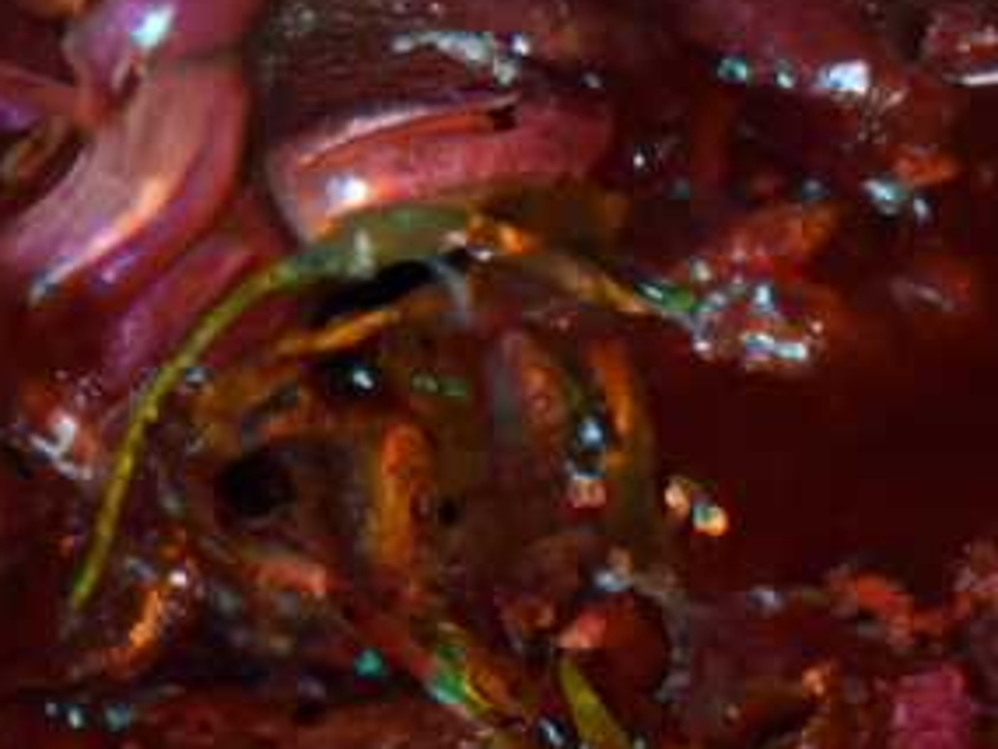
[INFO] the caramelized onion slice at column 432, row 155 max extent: 3.6 cm
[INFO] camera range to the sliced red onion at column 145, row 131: 26.1 cm
